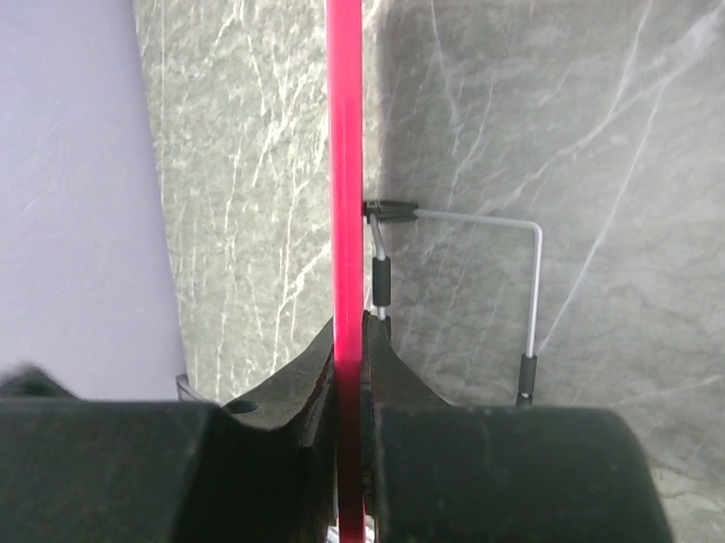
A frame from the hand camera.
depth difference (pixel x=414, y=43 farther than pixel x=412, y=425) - 29 cm
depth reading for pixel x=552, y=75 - 26 cm
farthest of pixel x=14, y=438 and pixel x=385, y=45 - pixel x=385, y=45
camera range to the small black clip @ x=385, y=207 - 36 cm
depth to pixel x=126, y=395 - 79 cm
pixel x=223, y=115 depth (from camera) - 54 cm
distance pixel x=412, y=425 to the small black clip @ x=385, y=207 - 33 cm
